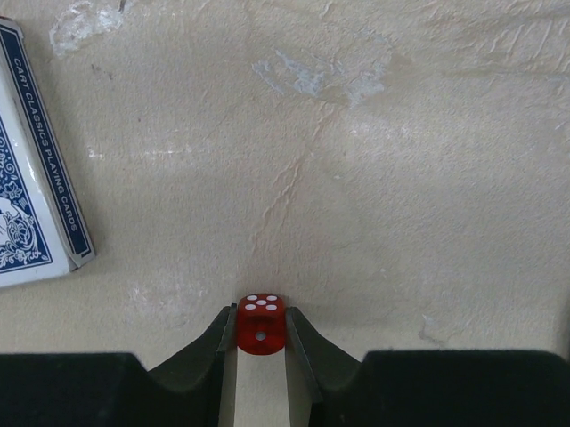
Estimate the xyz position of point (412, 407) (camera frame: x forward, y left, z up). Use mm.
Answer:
(31, -10, -15)

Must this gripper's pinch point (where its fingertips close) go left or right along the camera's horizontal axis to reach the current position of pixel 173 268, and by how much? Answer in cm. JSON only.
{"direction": "left", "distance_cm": 3.6}

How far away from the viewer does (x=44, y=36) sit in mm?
135

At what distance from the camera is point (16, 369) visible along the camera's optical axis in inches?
1.24

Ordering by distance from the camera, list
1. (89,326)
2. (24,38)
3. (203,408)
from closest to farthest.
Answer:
(203,408)
(24,38)
(89,326)

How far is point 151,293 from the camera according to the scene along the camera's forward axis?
0.156m

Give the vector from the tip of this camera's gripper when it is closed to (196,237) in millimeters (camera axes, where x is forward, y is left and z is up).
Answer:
(5, 26, 28)

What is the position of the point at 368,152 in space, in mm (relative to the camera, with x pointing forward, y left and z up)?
(142, -30, 22)

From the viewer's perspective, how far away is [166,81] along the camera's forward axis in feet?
0.451

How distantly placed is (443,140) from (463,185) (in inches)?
0.72

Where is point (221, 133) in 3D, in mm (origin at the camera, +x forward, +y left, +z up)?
(142, 24, 29)

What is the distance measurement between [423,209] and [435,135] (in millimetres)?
27

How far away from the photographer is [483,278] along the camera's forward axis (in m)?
0.152

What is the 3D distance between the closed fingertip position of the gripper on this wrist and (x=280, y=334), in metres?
0.012

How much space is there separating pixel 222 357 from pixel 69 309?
10.6 cm

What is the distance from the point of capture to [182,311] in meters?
0.158

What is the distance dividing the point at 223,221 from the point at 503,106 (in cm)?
10.8

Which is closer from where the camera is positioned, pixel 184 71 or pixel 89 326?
pixel 184 71

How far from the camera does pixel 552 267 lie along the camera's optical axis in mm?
150

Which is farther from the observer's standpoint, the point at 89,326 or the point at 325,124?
the point at 89,326

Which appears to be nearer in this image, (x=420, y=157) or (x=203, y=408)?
(x=203, y=408)

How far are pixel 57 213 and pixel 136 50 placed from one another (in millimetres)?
64

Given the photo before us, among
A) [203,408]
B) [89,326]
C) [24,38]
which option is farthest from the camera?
[89,326]

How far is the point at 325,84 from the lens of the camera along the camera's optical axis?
137mm

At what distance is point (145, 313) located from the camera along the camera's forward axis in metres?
0.158

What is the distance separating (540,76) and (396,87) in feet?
0.158

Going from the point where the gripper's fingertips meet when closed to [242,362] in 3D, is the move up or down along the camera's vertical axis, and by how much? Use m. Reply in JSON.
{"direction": "down", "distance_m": 0.026}
